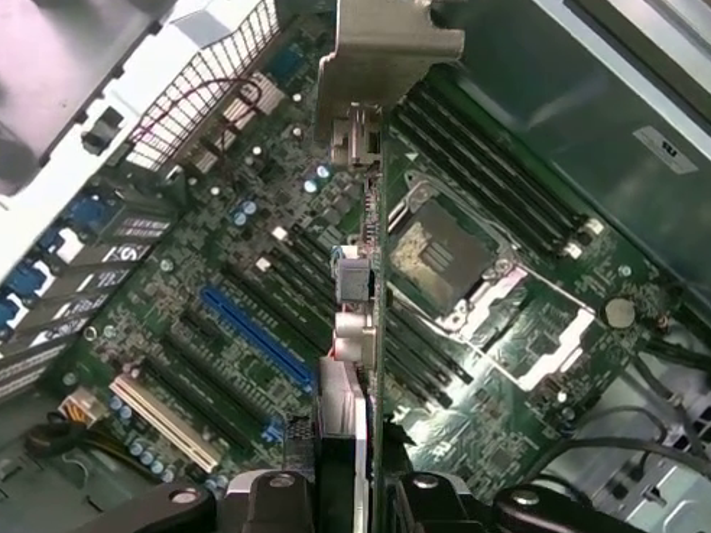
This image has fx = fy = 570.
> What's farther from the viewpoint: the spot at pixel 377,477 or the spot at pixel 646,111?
spot at pixel 646,111
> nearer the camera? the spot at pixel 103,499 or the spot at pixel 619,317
spot at pixel 103,499
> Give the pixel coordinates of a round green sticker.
Not in view.
